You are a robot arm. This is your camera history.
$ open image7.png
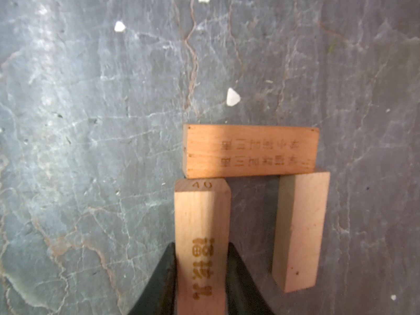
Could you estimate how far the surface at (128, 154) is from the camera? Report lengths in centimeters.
The surface at (128, 154) is at a depth of 9.0 centimetres.

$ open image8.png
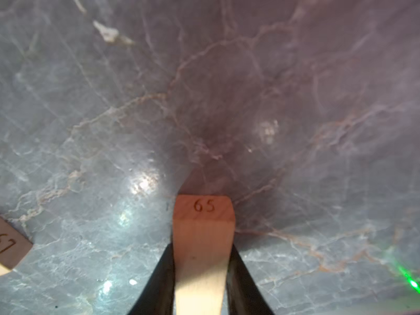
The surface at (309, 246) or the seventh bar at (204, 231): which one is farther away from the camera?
Between the surface at (309, 246) and the seventh bar at (204, 231), the greater distance from the camera belongs to the surface at (309, 246).

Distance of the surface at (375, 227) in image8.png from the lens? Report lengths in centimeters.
The camera is separated from the surface at (375, 227) in image8.png by 9.2 centimetres.

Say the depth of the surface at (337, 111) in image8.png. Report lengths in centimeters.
From the look of it, the surface at (337, 111) in image8.png is 6.6 centimetres from the camera.

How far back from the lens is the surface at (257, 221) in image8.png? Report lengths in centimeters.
From where the picture was taken, the surface at (257, 221) in image8.png is about 8.8 centimetres away.

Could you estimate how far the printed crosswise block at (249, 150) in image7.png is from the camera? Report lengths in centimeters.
The printed crosswise block at (249, 150) in image7.png appears at a camera distance of 9.5 centimetres.

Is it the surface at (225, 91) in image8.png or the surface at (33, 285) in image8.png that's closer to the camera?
In the comparison between the surface at (225, 91) in image8.png and the surface at (33, 285) in image8.png, the closer to the camera is the surface at (225, 91) in image8.png.

